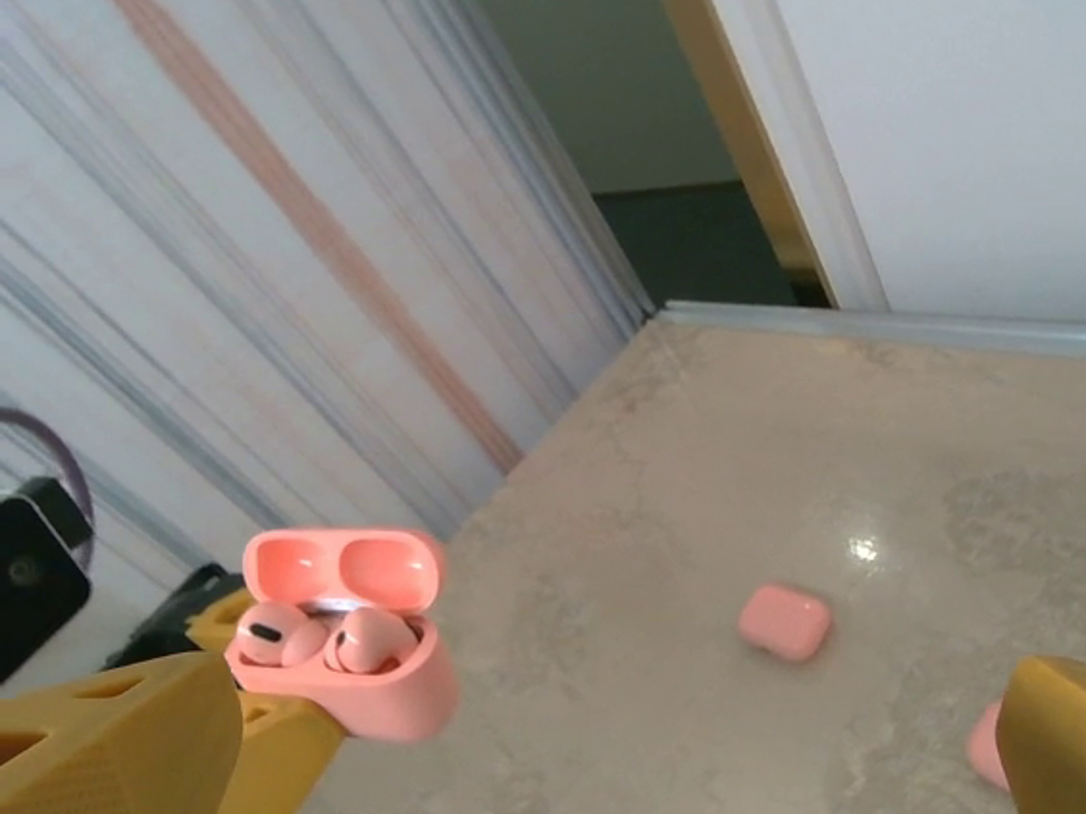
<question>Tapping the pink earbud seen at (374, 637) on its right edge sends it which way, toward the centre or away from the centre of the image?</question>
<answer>away from the centre</answer>
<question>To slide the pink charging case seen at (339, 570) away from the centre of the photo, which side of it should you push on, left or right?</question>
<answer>right</answer>
